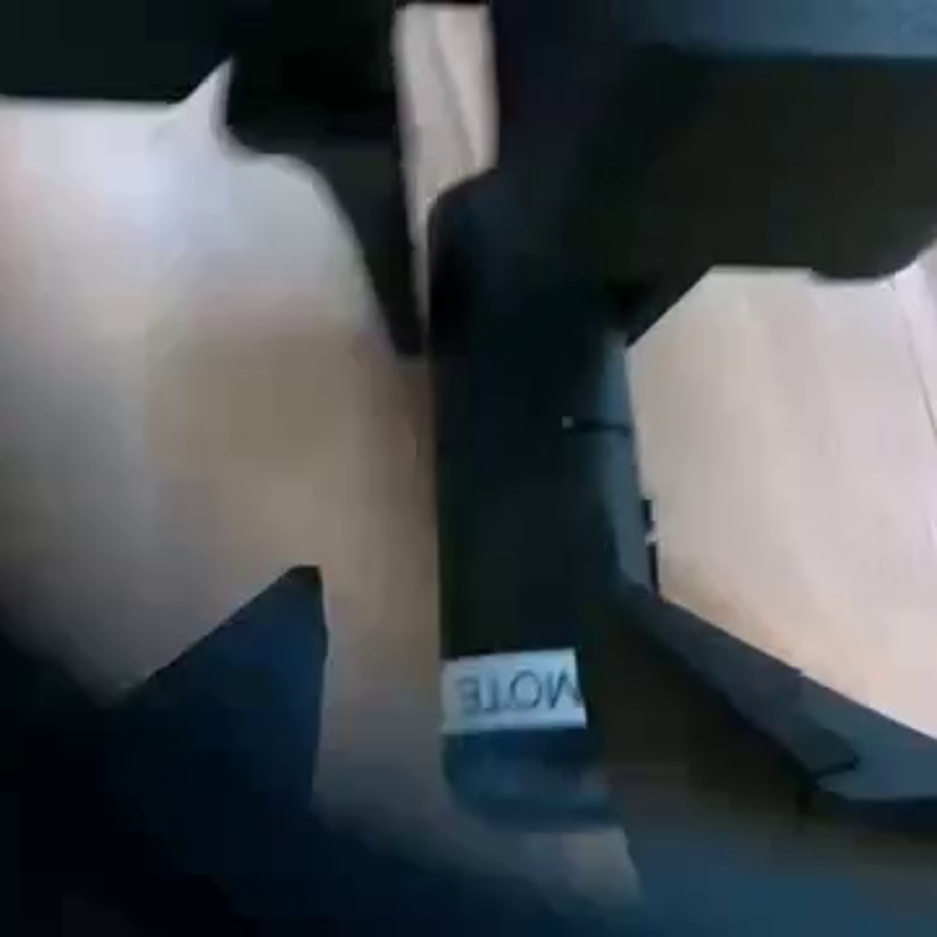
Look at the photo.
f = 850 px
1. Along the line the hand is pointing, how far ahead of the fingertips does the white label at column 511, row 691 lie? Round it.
around 0.02m
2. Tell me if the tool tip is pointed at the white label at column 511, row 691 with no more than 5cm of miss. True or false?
true
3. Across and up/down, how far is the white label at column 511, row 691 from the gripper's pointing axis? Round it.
right 0.01m, down 0.03m
